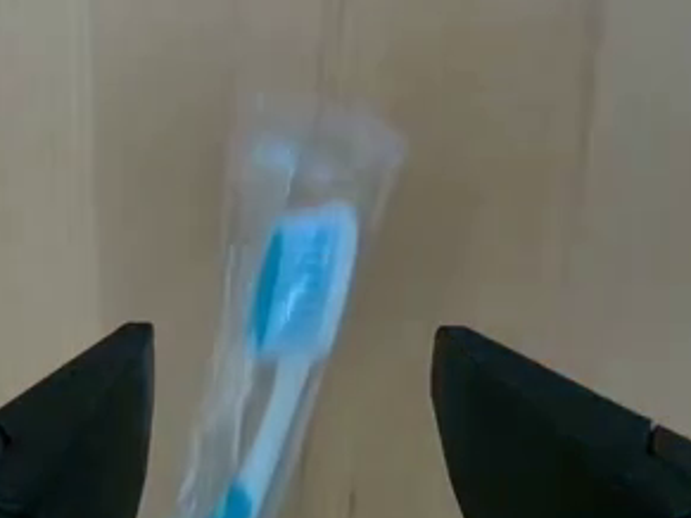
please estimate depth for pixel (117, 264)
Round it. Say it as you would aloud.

sixteen centimetres

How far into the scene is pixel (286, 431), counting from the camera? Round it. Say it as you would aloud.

sixteen centimetres

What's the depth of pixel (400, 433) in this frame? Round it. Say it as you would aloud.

sixteen centimetres

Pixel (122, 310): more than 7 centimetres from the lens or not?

yes

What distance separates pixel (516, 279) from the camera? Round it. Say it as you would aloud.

fifteen centimetres

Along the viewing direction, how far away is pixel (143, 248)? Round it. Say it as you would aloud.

sixteen centimetres

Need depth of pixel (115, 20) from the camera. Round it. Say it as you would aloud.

fourteen centimetres

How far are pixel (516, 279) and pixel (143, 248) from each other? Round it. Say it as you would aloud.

seven centimetres

